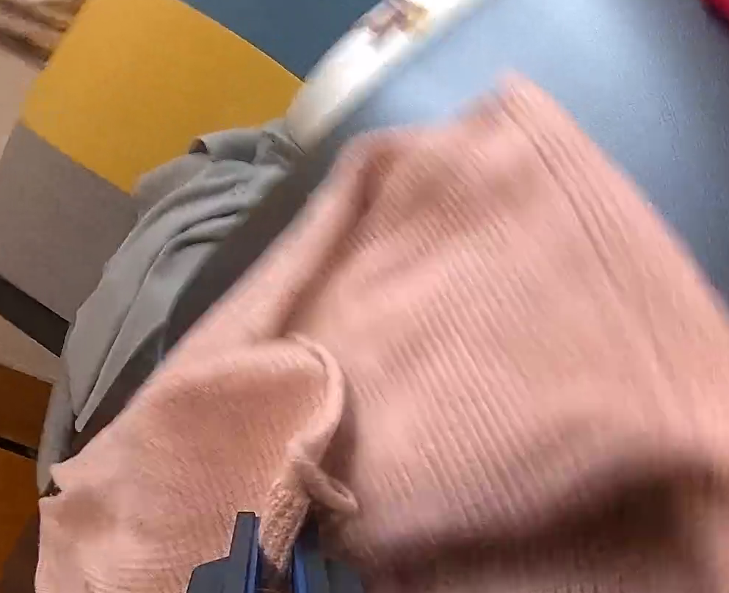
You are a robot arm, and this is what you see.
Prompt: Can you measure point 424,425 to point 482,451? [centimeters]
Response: Somewhere around 2.1cm.

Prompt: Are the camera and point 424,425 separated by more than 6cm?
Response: Yep.

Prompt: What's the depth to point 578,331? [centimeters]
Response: Estimated at 10.9cm.

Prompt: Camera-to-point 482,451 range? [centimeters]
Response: Its depth is about 10.7cm.

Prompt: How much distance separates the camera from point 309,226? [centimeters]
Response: I'd say 21.1cm.

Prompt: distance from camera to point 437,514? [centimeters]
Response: The depth is 10.6cm.

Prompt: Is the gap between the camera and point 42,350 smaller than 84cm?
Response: Nope.

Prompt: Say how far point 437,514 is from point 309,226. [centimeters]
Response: It's about 14.5cm.

